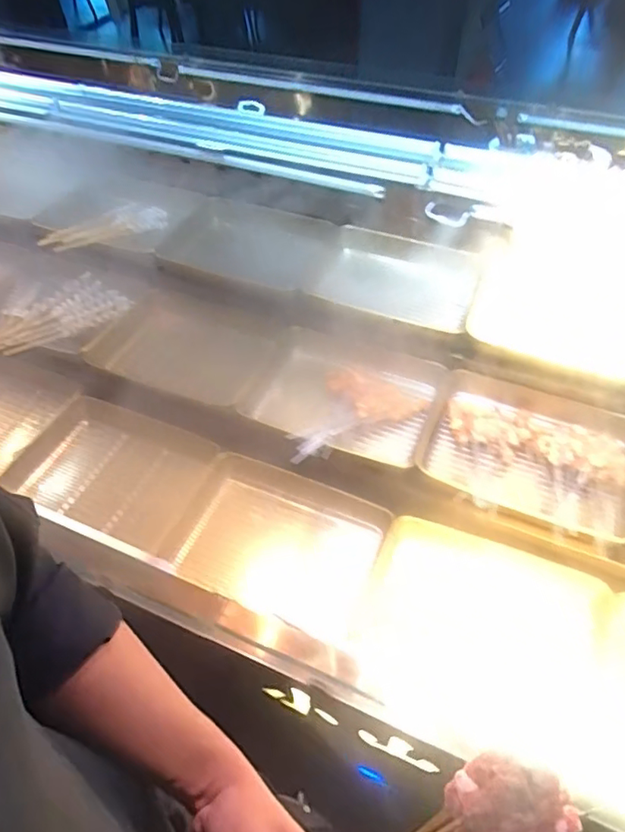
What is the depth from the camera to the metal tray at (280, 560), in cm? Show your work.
Opposite edges: (186, 515), (364, 586)
Physical size across the line of sight ≈ 34.4 cm
Apparent size = √((364 - 186)² + (586 - 515)²) = 192 px
Focal length ≈ 560 px
Distance from the camera = focal length · physical size / apparent size = 560 · 34.4 / 192 = 100.3 cm
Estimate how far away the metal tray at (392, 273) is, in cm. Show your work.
Opposite edges: (320, 267), (471, 301)
Physical size across the line of sight ≈ 36.0 cm
Apparent size = √((471 - 320)² + (301 - 267)²) = 155 px
Distance from the camera = focal length · physical size / apparent size = 560 · 36.0 / 155 = 130.1 cm
